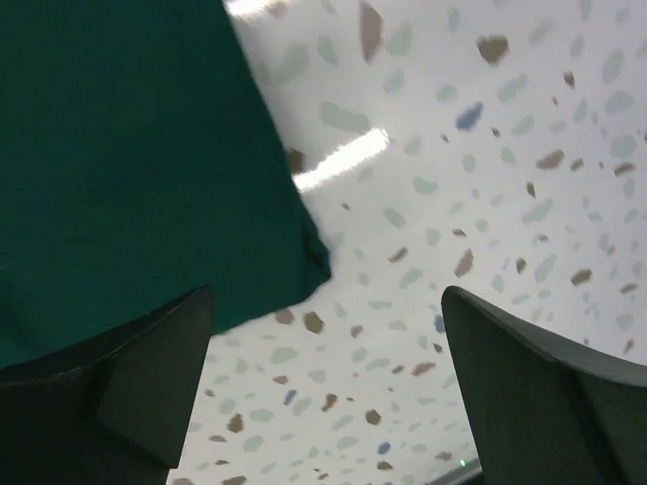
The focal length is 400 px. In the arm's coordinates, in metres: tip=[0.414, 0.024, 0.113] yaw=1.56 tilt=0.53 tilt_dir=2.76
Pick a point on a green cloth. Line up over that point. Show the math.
Green cloth: pixel (147, 187)
Going straight down, the gripper lands at: (295, 219)
Offset right in the image ≈ -0.078 m
Offset up in the image ≈ 0.025 m
Image right, in the arm's axes = (cos(yaw), sin(yaw)) = (cos(1.56), sin(1.56)) = (0.011, 1.000)
Image up, in the arm's axes = (-sin(yaw), cos(yaw)) = (-1.000, 0.011)
Move = offset right · image right + offset up · image up = -0.078 · (0.011, 1.000) + 0.025 · (-1.000, 0.011) = (-0.026, -0.078) m
Goal = tip + move = (0.414, 0.024) + (-0.026, -0.078) = (0.388, -0.054) m
Distance to move = √((-0.026)² + (-0.078)²) = 0.082 m
Lined up before moving (within 0.02 m)? 0.082 ≥ 0.02, so no
